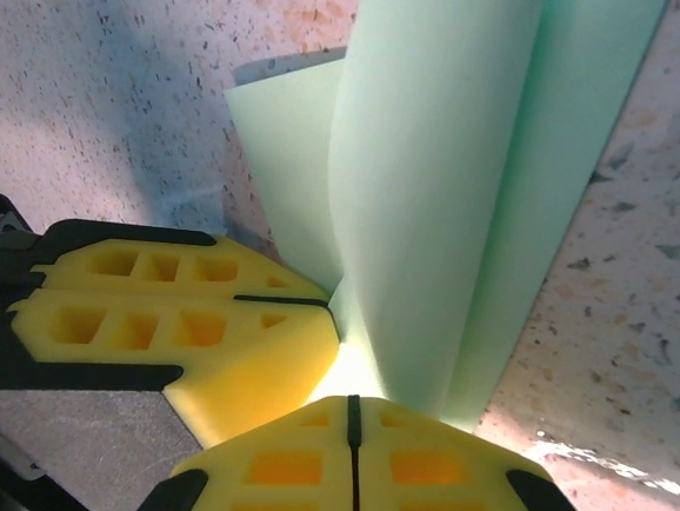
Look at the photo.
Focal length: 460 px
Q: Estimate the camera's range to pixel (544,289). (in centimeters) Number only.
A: 7.2
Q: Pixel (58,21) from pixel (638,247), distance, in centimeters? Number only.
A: 18.5
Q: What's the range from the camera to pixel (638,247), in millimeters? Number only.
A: 60
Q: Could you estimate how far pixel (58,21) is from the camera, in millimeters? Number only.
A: 157
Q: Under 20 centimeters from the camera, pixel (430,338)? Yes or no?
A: Yes
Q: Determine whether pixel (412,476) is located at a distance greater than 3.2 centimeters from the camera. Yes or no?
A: Yes
